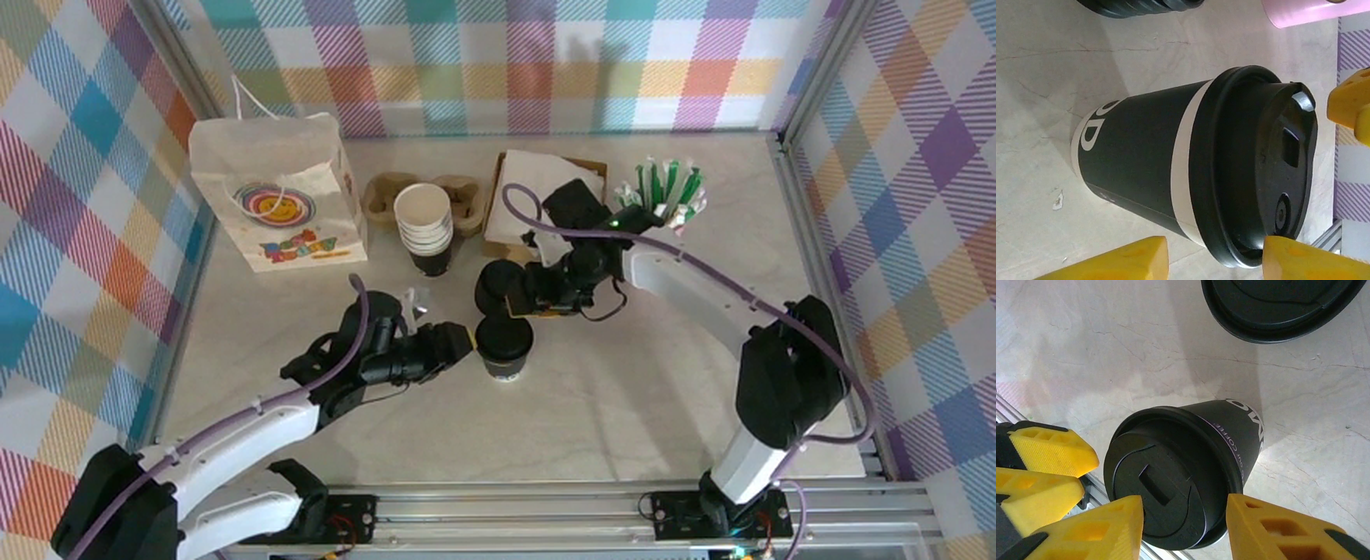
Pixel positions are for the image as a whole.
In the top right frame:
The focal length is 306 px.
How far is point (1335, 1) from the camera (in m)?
0.33
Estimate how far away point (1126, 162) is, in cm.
13.5
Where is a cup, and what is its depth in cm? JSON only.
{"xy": [1201, 168], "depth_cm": 10.4}
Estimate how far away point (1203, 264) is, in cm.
28.9
